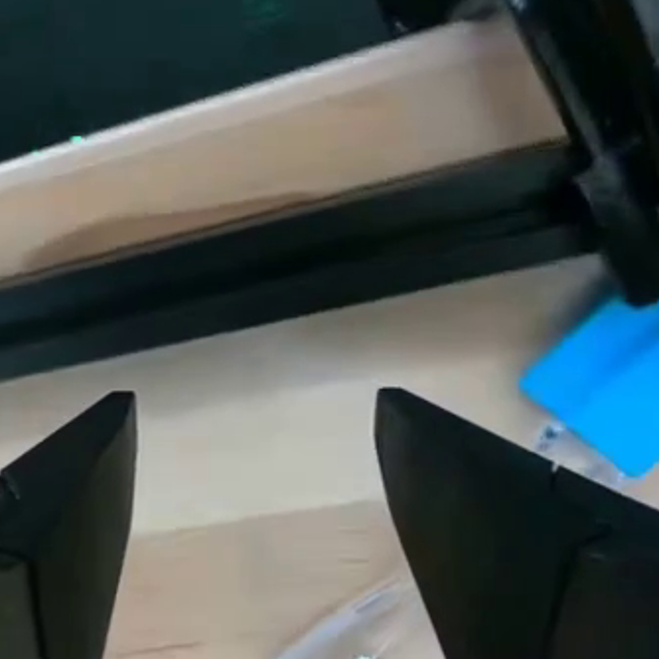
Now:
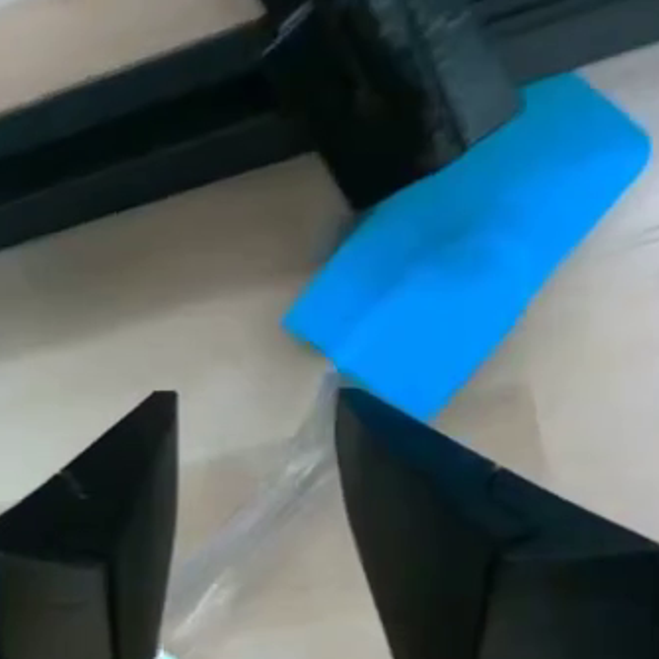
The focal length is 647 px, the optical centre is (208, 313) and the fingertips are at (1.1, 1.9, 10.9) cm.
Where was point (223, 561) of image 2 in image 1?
[409, 600]
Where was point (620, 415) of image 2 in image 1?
out of view
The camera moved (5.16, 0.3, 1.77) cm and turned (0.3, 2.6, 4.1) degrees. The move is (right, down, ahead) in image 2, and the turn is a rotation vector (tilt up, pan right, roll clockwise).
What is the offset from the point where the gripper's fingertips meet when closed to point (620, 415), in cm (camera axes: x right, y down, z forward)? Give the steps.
Match in image 1: out of view, so can't triangulate
Depth ≈ 11.9 cm
Right of the camera = (x - centre x) * depth / focal length = (620 - 208) * 11.9 / 647 = 7.6 cm
Down from the camera = (y - centre y) * depth / focal length = (415 - 313) * 11.9 / 647 = 1.9 cm
Offset = (right, down, depth) - fingertips = (7.6, 1.9, 11.9) - (1.1, 1.9, 10.9) = (6.5, 0.0, 1.0) cm
Is that point where the fingertips would close? no
